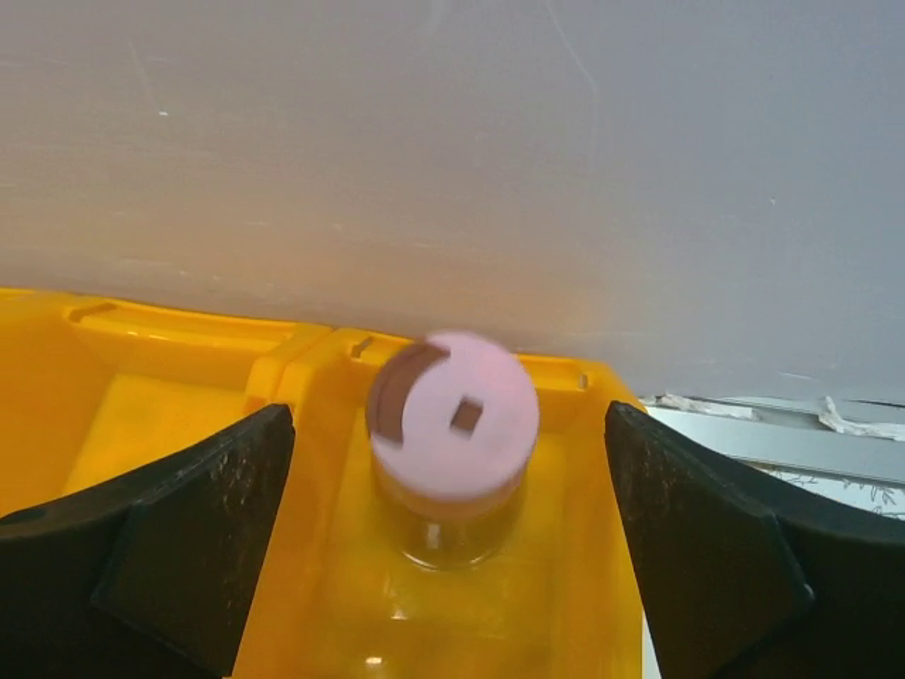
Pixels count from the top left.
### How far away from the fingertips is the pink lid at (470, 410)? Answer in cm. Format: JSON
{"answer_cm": 0.7}

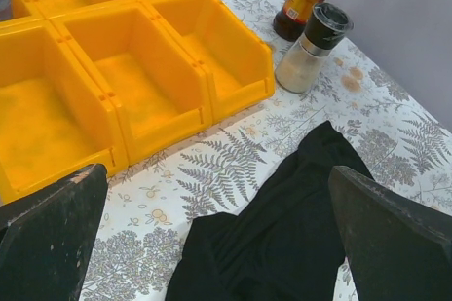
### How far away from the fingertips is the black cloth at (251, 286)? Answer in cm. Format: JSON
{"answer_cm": 25.2}

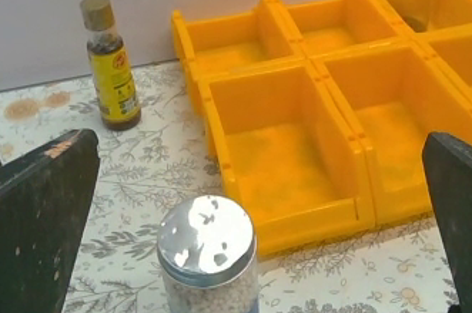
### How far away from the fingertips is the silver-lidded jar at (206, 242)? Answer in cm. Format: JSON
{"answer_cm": 19.2}

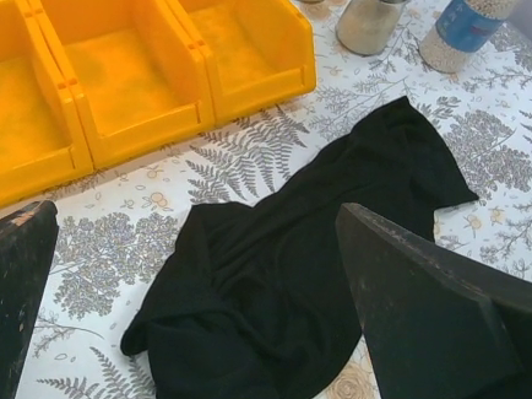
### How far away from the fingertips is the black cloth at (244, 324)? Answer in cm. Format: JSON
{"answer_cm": 23.5}

